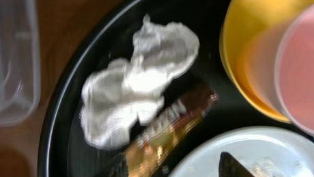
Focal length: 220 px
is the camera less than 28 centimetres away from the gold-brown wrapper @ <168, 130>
yes
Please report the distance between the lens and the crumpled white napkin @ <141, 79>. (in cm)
approximately 17.2 centimetres
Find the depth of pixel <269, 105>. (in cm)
approximately 14.5 centimetres
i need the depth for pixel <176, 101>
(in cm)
approximately 19.5 centimetres
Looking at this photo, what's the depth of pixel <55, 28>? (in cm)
approximately 19.0 centimetres
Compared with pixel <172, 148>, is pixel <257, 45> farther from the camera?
no
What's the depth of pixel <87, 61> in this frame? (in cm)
approximately 18.1 centimetres
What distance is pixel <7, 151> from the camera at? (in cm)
approximately 19.8 centimetres
